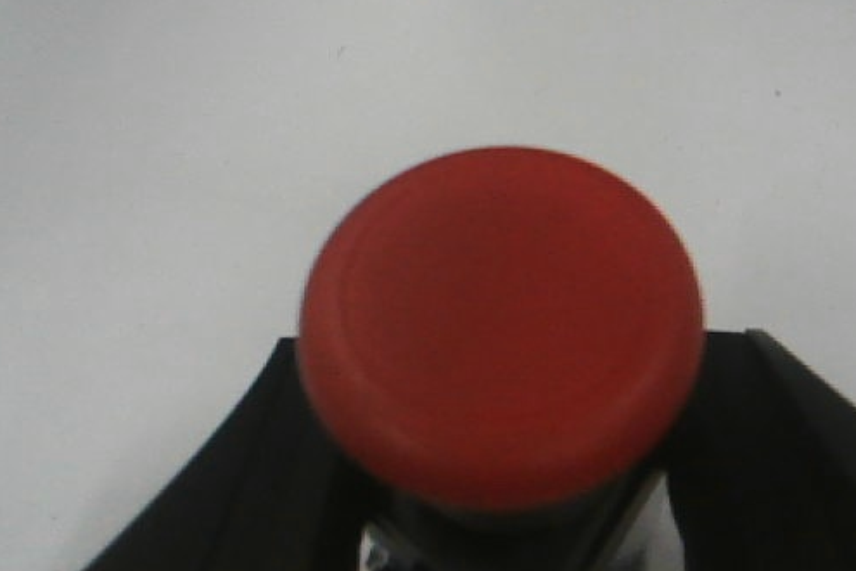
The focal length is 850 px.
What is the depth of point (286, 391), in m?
0.098
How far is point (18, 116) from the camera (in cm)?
18.9
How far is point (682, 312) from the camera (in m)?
0.082
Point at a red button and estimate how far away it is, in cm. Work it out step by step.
Pixel: (504, 320)
Edges: (300, 329), (704, 329)
Size in pixels = 704 - 300 = 404 px
Actual size ≈ 3.9 cm
Distance = focal length × actual size / size in pixels = 850 × 3.9 / 404 = 8.2 cm
